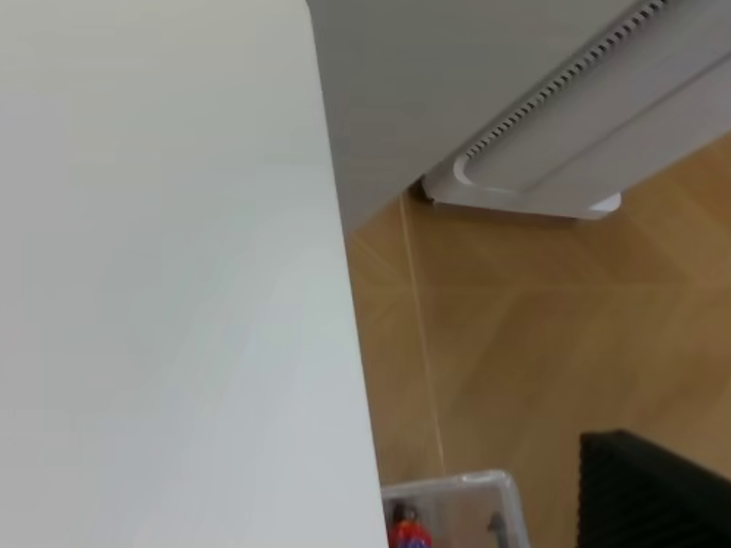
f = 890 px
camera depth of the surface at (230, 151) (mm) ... 459
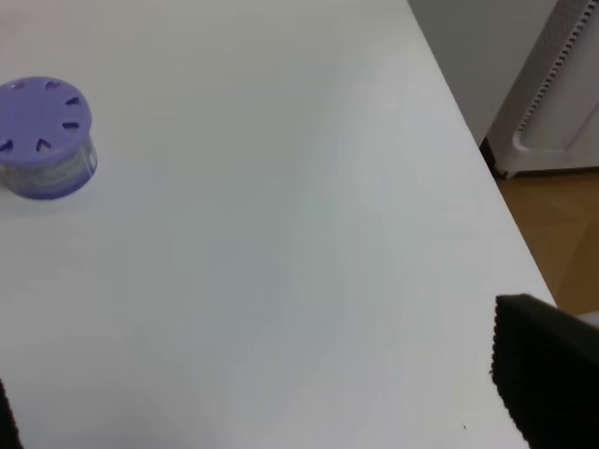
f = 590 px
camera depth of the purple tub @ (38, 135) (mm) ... 366
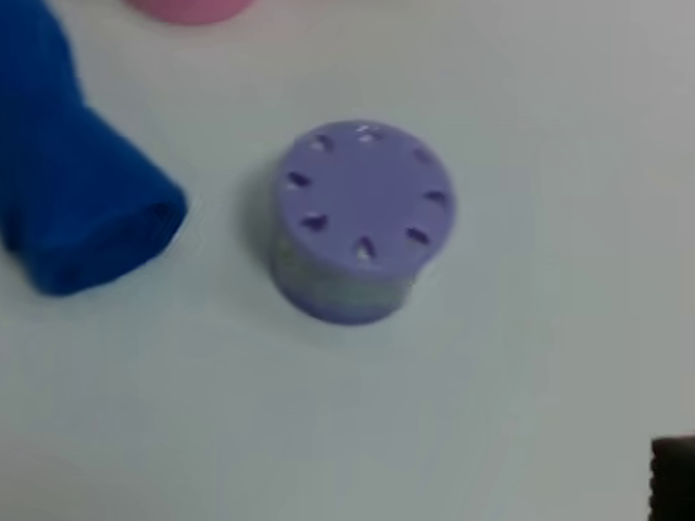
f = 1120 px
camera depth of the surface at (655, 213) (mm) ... 517
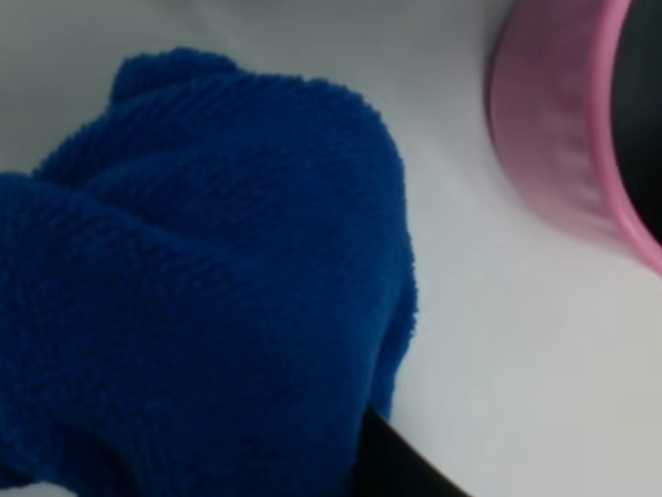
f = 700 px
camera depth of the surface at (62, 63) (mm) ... 130
